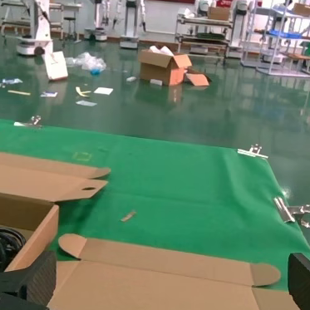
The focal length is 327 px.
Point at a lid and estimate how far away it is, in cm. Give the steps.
Position in the image: (160, 256)
Endpoints: (69, 247), (279, 278)
Size in pixels = √((279 − 69)² + (278 − 247)²) = 212 px
Physical size ≈ 28.4 cm
Depth = focal length × physical size ÷ size in pixels = 327 × 28.4 ÷ 212 = 43.8 cm
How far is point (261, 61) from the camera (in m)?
6.050
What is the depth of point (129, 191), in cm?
60.6
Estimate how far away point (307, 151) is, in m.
2.803
